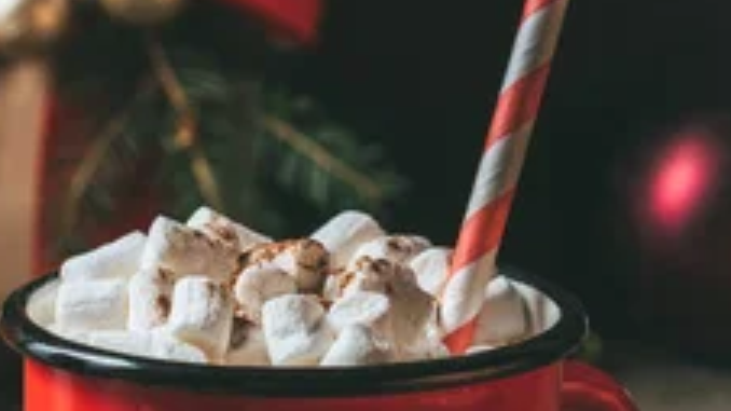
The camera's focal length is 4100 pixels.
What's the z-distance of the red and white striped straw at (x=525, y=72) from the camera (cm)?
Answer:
I'd say 60.0cm.
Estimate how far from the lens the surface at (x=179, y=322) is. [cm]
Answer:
Roughly 59.1cm.
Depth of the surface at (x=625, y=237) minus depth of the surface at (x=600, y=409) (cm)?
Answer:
The surface at (x=625, y=237) is farther by 30.9cm.
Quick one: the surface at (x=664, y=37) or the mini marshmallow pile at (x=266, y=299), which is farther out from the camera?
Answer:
It's the surface at (x=664, y=37).
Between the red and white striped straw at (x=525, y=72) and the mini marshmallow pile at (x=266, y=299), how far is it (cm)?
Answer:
About 5.0cm apart.
